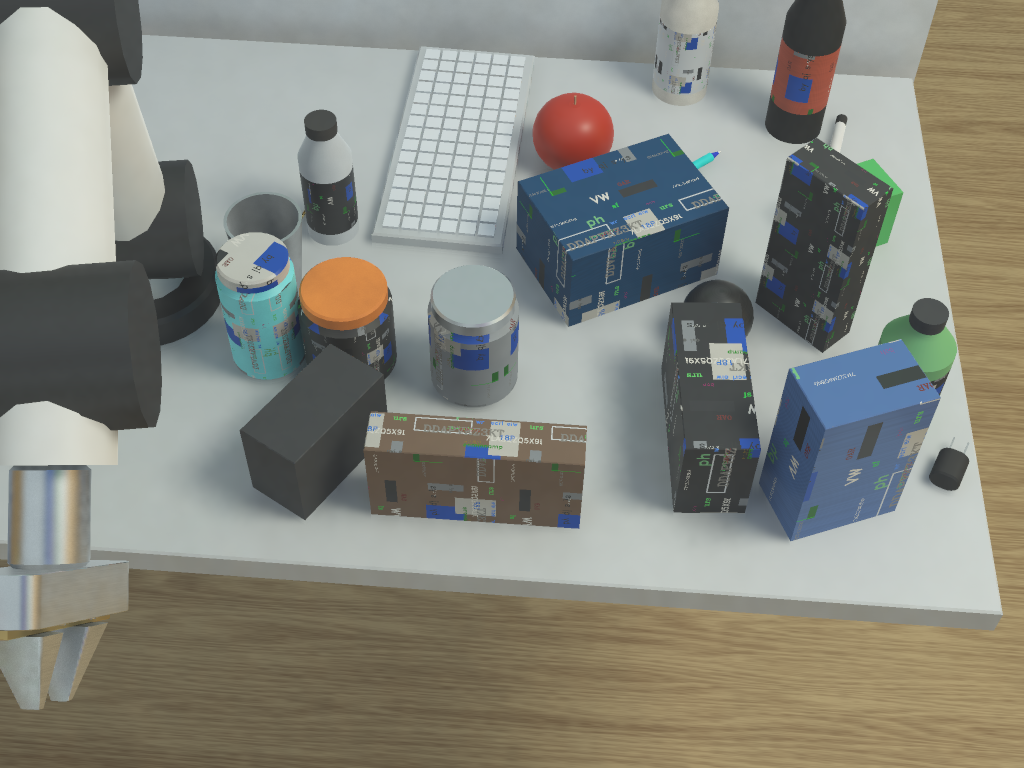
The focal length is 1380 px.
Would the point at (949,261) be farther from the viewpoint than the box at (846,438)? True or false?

true

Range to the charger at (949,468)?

Estimated at 1.175 m.

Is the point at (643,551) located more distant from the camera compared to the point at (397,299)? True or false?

false

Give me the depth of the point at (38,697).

Approximately 0.817 m.

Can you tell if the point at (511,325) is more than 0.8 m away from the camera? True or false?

true

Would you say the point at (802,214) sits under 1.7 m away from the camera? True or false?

true

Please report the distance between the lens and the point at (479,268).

Looks like 1.192 m.

